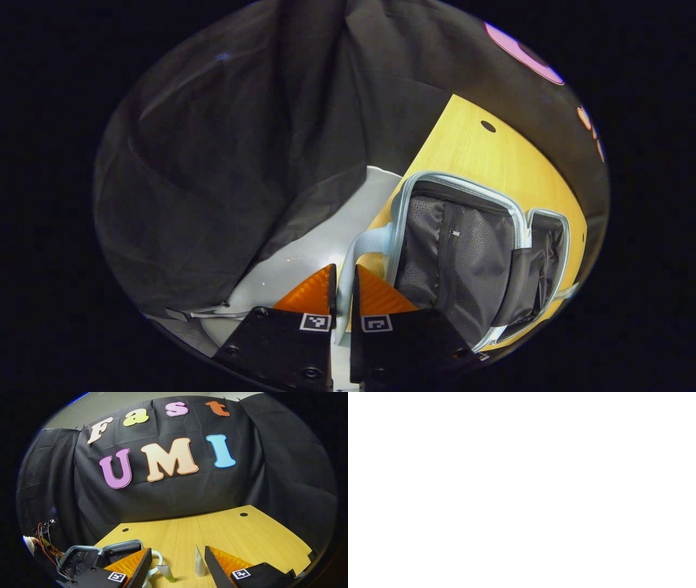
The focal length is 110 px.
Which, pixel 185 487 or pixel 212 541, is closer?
pixel 212 541

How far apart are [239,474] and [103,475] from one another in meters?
1.039

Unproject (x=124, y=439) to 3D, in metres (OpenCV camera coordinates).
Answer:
(-0.394, -0.472, 0.710)

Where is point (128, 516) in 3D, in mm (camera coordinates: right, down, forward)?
(-355, 228, 763)

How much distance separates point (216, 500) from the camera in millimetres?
724

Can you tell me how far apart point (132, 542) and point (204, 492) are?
0.566m

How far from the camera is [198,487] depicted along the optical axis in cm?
71.8

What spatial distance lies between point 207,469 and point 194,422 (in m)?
0.460

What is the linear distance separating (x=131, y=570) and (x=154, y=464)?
0.708 metres

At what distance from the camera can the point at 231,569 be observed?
67mm

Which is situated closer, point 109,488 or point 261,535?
point 261,535

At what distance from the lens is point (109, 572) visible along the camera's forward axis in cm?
5.6

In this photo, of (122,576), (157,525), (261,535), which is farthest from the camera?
(157,525)

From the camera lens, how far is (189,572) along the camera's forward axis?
0.857 ft

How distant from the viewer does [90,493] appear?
2.380ft

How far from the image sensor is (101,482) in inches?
28.61

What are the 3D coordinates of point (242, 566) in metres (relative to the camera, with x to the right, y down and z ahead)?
(0.071, 0.087, 0.067)

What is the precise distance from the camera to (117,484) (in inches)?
28.18

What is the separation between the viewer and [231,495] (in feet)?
2.352

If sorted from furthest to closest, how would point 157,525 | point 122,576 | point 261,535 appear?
point 157,525, point 261,535, point 122,576

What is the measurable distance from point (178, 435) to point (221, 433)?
338 mm

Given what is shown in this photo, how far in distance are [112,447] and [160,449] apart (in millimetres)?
401

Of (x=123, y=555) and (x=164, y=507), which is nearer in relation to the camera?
(x=123, y=555)
